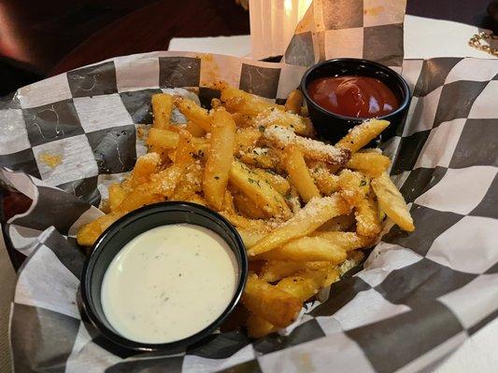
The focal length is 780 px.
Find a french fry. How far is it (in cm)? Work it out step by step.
Pixel: (219, 158)
Opposite edges: (213, 206), (224, 110)
Apparent span = √((224 - 213)² + (206 - 110)²) = 97 px
Actual span ≈ 4.8 cm
Depth = focal length × actual span / apparent span = 780 × 4.8 / 97 = 38.6 cm
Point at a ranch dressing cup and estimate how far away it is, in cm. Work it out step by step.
Pixel: (163, 277)
Opposite edges: (87, 314), (240, 240)
Apparent span = √((240 - 87)² + (314 - 240)²) = 170 px
Actual span ≈ 7.9 cm
Depth = focal length × actual span / apparent span = 780 × 7.9 / 170 = 36.2 cm
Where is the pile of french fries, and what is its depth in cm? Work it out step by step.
Pixel: (265, 193)
Opposite edges: (148, 145), (411, 229)
Apparent span = √((411 - 148)² + (229 - 145)²) = 276 px
Actual span ≈ 14.0 cm
Depth = focal length × actual span / apparent span = 780 × 14.0 / 276 = 39.6 cm
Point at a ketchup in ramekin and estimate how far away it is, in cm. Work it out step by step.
Pixel: (354, 97)
Opposite edges: (303, 93), (409, 101)
Apparent span = √((409 - 303)² + (101 - 93)²) = 106 px
Actual span ≈ 6.2 cm
Depth = focal length × actual span / apparent span = 780 × 6.2 / 106 = 45.6 cm
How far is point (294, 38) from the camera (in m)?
0.490
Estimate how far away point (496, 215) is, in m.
0.357
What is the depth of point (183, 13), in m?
0.551
